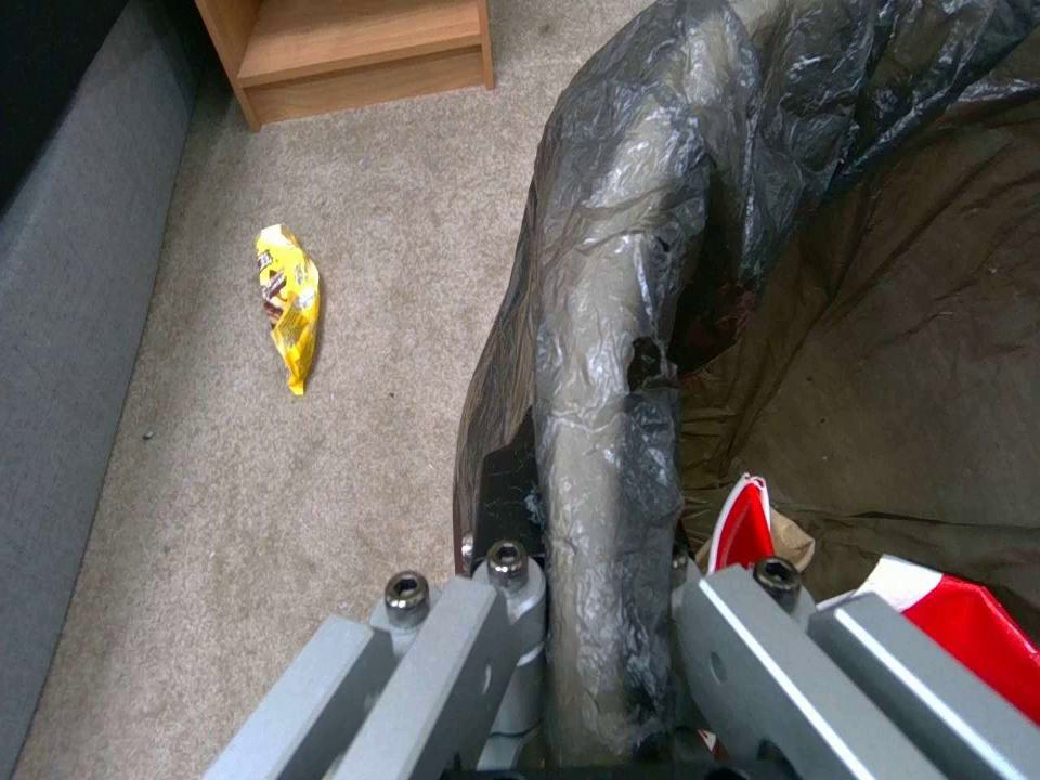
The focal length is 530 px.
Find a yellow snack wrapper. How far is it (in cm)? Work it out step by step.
Pixel: (288, 303)
Opposite edges: (268, 314), (321, 304)
Apparent size = √((321 − 268)² + (314 − 304)²) = 54 px
Physical size ≈ 6.8 cm
Distance = focal length × physical size / apparent size = 530 × 6.8 / 54 = 66.7 cm
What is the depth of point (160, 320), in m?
0.678
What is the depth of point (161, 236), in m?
0.741
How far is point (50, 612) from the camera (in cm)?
49.8
